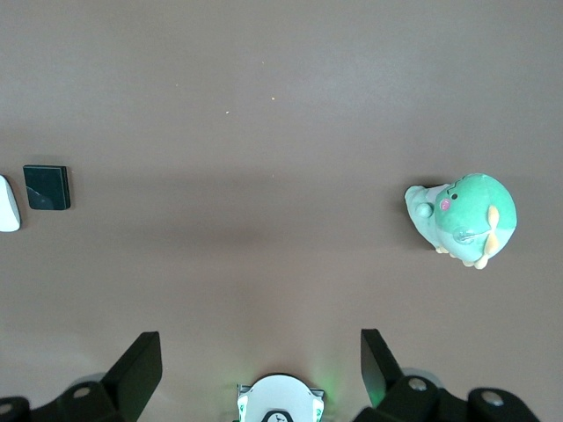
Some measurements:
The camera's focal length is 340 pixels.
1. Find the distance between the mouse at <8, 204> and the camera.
64.4 cm.
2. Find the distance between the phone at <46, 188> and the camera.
63.2 cm.
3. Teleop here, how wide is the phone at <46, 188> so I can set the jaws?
7.7 cm.
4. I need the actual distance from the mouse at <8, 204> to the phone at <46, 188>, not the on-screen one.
8.7 cm.
